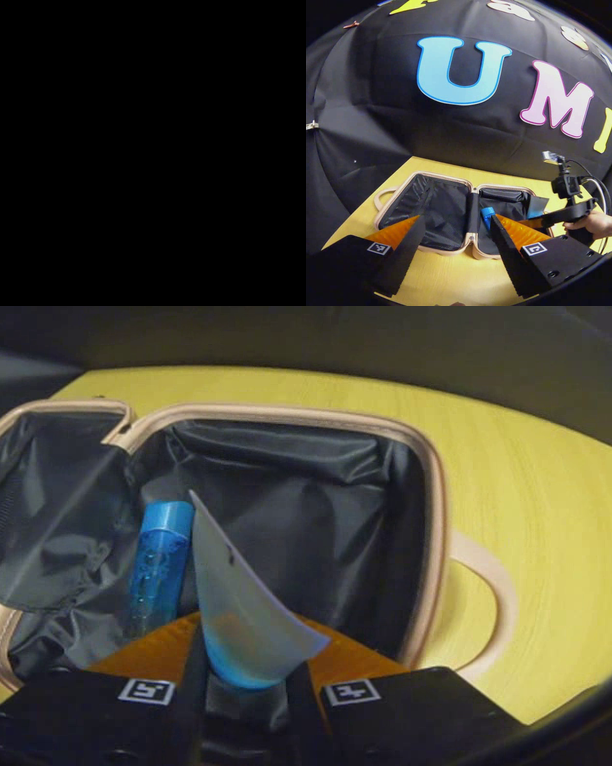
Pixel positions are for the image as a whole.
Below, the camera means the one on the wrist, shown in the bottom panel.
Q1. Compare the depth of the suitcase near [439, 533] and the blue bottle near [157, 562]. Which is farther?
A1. blue bottle

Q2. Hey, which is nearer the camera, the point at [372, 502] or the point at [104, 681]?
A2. point at [104, 681]

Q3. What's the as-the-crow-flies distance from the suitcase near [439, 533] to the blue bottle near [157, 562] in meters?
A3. 0.168

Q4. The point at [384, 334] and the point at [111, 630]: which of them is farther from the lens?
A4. point at [384, 334]

